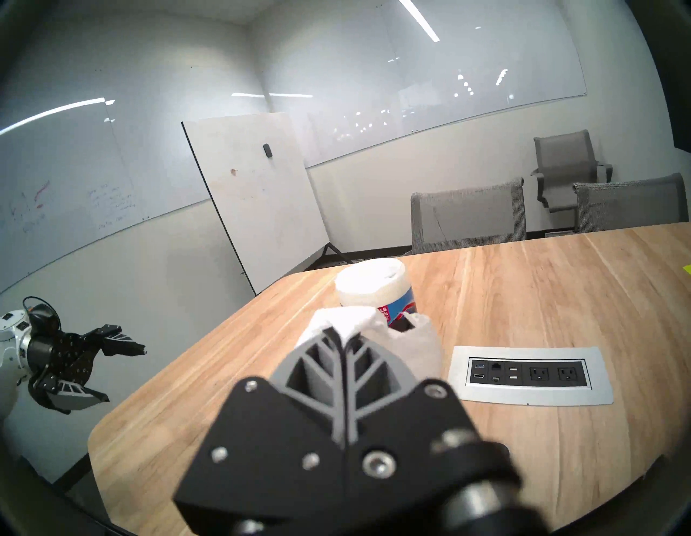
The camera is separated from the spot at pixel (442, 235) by 108 centimeters.
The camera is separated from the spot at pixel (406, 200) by 261 centimeters.
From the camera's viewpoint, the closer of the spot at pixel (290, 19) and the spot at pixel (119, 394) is the spot at pixel (119, 394).
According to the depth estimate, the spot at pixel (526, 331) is 45 centimeters from the camera.
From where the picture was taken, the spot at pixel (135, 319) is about 159 centimeters away.
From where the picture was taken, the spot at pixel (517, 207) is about 86 centimeters away.
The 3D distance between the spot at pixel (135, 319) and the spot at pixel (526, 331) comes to 209 centimeters.
